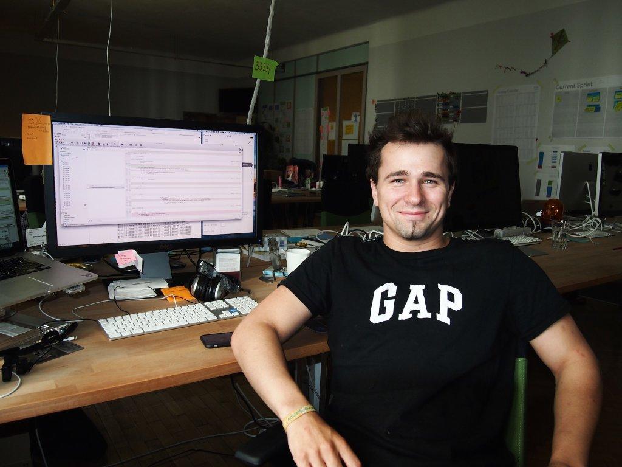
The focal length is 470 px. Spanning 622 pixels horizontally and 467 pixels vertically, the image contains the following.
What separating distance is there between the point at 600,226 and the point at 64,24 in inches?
288

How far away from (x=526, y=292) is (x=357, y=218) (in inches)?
99.0

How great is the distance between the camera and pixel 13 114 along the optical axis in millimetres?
7715

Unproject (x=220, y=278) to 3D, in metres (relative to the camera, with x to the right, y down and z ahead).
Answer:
(-0.27, 0.14, 1.42)

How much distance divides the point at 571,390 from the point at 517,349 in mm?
131

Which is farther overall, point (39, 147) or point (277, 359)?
point (39, 147)

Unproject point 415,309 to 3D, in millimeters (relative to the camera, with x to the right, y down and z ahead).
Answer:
(235, 171, 1062)

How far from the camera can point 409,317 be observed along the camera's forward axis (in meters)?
1.05

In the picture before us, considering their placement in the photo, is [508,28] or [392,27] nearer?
[508,28]

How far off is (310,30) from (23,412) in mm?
6813

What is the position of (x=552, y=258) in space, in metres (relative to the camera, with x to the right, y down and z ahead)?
(1.11, 0.11, 2.17)

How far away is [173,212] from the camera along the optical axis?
1447mm

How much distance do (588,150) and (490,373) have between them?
13.1ft

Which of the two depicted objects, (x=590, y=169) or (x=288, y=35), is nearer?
(x=590, y=169)

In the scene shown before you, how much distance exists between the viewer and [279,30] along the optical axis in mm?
6895

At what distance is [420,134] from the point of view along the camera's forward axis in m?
1.18

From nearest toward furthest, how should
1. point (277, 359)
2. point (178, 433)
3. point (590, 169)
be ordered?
point (277, 359) < point (178, 433) < point (590, 169)

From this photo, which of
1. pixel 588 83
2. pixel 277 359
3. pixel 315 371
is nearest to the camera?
pixel 277 359

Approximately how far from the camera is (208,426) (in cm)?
207

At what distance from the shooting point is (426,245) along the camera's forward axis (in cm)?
118

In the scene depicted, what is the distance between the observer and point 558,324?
3.36 ft

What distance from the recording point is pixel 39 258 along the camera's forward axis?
1.43 m

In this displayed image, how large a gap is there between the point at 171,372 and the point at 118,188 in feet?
2.08
